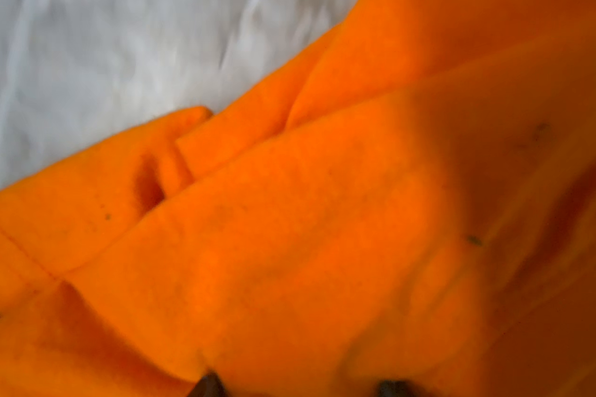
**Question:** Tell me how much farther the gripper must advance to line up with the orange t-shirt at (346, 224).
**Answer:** 5 mm

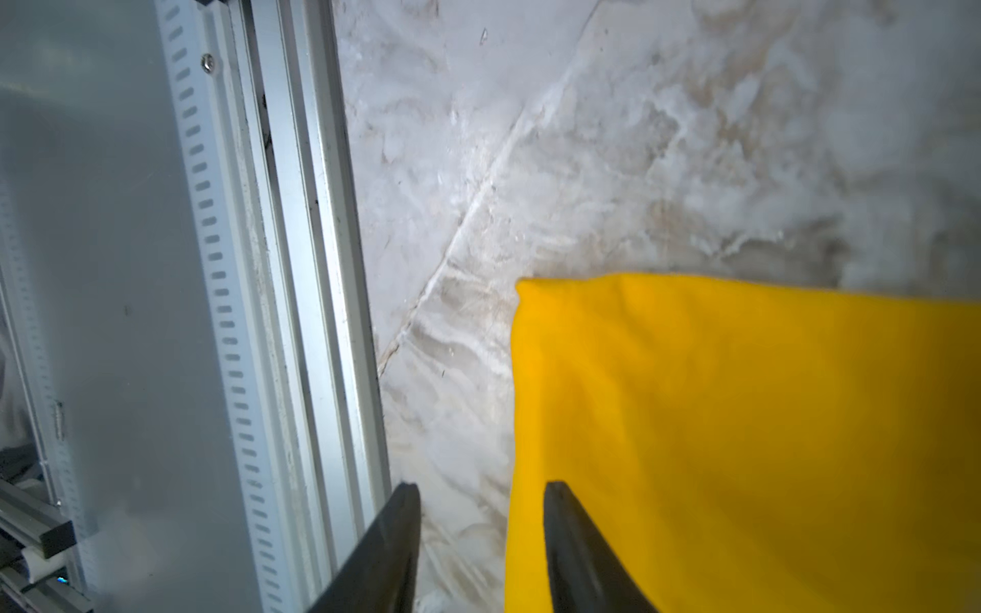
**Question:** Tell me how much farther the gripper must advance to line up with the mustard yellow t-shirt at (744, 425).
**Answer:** 25 mm

